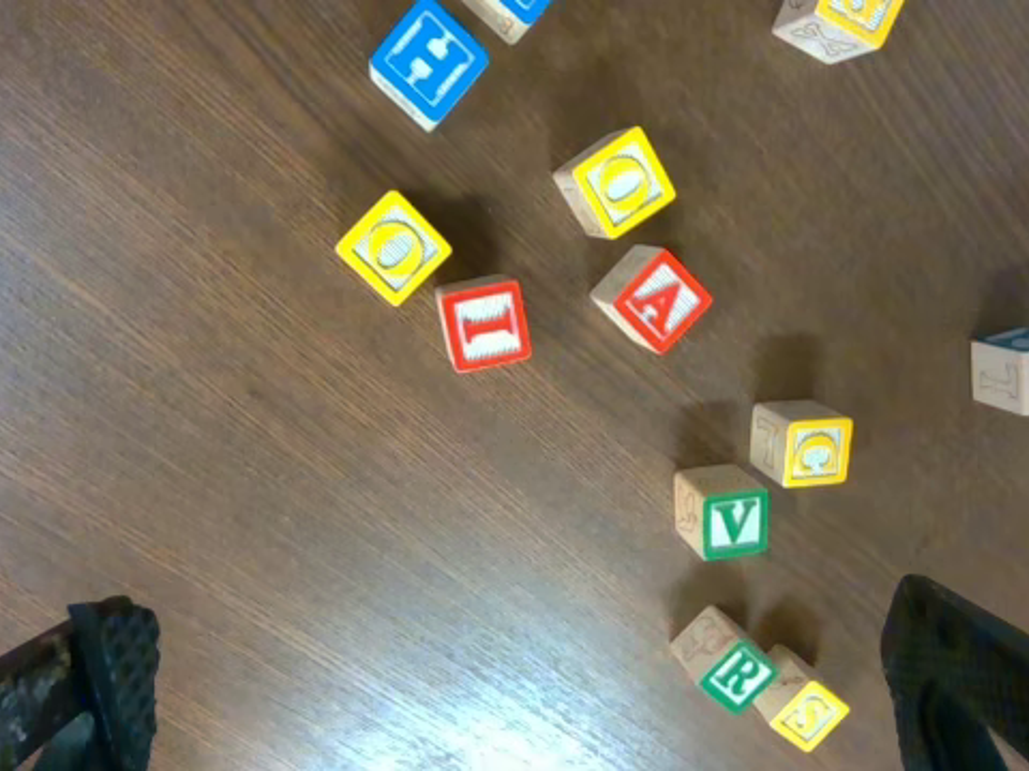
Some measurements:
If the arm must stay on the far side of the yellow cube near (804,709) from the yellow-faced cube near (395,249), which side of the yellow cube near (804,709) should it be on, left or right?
right
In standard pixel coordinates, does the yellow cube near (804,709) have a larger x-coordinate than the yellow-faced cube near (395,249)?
yes
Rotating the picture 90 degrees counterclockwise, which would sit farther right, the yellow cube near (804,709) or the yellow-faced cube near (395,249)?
the yellow cube
